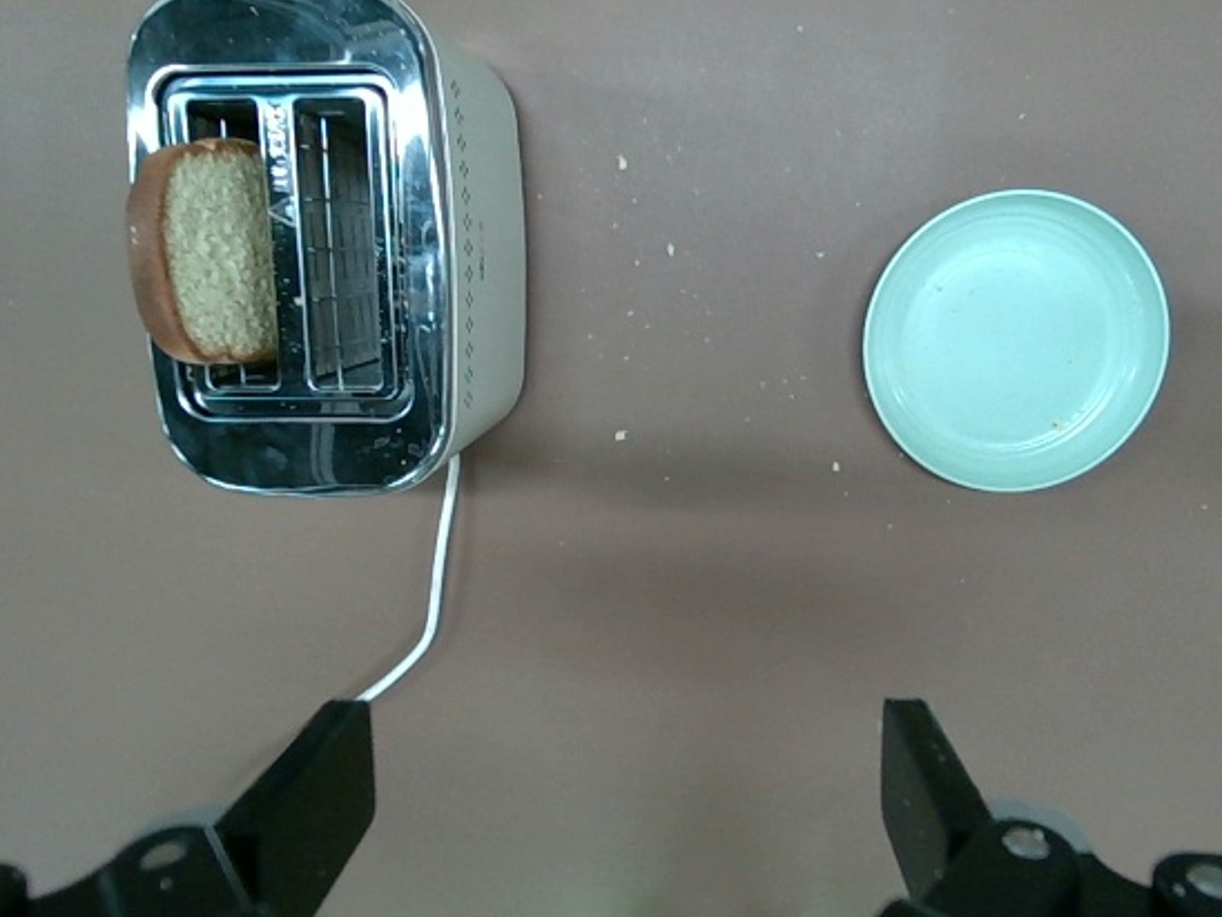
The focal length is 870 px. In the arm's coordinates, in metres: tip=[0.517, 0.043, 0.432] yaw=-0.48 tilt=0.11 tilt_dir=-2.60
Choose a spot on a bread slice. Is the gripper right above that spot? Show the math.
Bread slice: pixel (199, 224)
Spot straight below the gripper: (707, 364)
Offset right in the image ≈ -0.220 m
Offset up in the image ≈ 0.098 m
Image right, in the arm's axes = (cos(yaw), sin(yaw)) = (cos(-0.48), sin(-0.48)) = (0.887, -0.462)
Image up, in the arm's axes = (-sin(yaw), cos(yaw)) = (0.462, 0.887)
Move = offset right · image right + offset up · image up = -0.220 · (0.887, -0.462) + 0.098 · (0.462, 0.887) = (-0.150, 0.189) m
Goal = tip + move = (0.517, 0.043) + (-0.150, 0.189) = (0.367, 0.232) m
Distance to move = √((-0.150)² + 0.189²) = 0.241 m
Lined up (within 0.02 m)? 0.241 ≥ 0.02, so no
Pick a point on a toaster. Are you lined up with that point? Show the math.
Toaster: pixel (382, 130)
Spot straight below the gripper: (707, 364)
Offset right in the image ≈ -0.141 m
Offset up in the image ≈ 0.139 m
Image right, in the arm's axes = (cos(yaw), sin(yaw)) = (cos(-0.48), sin(-0.48)) = (0.887, -0.462)
Image up, in the arm's axes = (-sin(yaw), cos(yaw)) = (0.462, 0.887)
Move = offset right · image right + offset up · image up = -0.141 · (0.887, -0.462) + 0.139 · (0.462, 0.887) = (-0.061, 0.188) m
Goal = tip + move = (0.517, 0.043) + (-0.061, 0.188) = (0.456, 0.231) m
Distance to move = √((-0.061)² + 0.188²) = 0.198 m
Lined up (within 0.02 m)? 0.198 ≥ 0.02, so no
